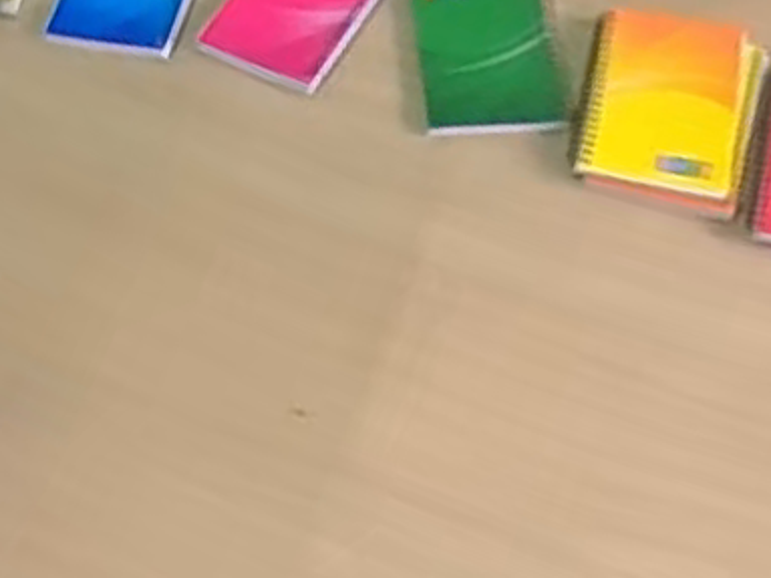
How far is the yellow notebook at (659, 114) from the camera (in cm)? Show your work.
Edge pixels: (694, 17), (654, 199)
True size ≈ 10.6 cm
Apparent size = √((694 − 654)² + (199 − 17)²) = 186 px
Focal length ≈ 1220 px
Depth = focal length × true size ÷ apparent size = 1220 × 10.6 ÷ 186 = 69.5 cm
